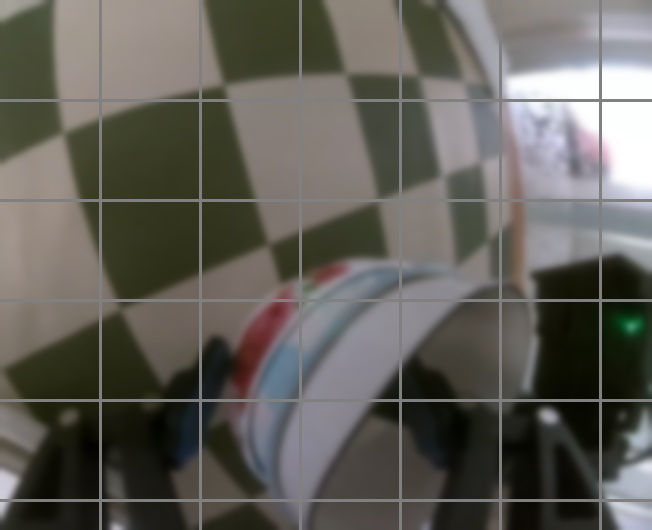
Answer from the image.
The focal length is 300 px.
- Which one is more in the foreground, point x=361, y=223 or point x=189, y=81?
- Point x=189, y=81.
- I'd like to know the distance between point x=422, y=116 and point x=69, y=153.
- 207 mm.
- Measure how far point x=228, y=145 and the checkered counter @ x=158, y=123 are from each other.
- 32 mm.
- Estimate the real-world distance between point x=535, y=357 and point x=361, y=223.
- 138 mm.
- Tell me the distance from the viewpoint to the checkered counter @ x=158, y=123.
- 100 mm.
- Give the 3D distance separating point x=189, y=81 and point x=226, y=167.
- 43 mm.
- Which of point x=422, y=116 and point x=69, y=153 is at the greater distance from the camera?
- Point x=422, y=116.
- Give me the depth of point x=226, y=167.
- 121 mm.
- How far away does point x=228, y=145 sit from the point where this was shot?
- 119 mm.
